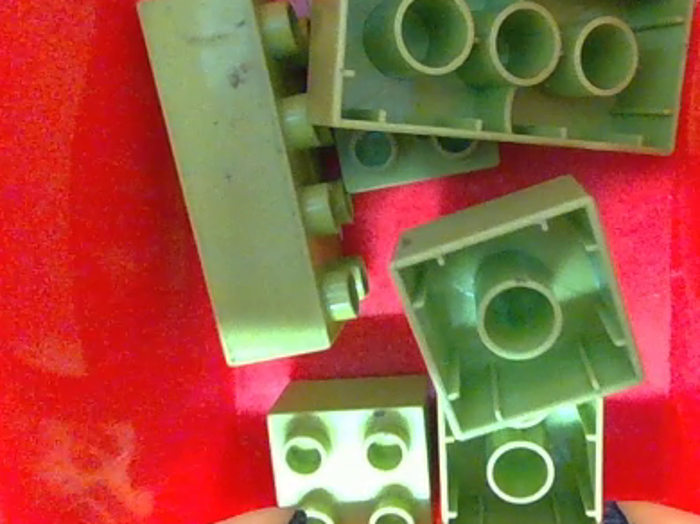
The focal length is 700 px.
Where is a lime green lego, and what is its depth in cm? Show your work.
Position in the image: (228, 47)
Opposite edges: (182, 187), (312, 154)
Apparent span = √((312 - 182)² + (187 - 154)²) = 134 px
Physical span ≈ 2.3 cm
Distance from the camera = focal length · physical span / apparent span = 700 · 2.3 / 134 = 12.0 cm
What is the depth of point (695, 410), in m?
0.14
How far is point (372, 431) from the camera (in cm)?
13.8
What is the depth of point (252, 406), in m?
0.16
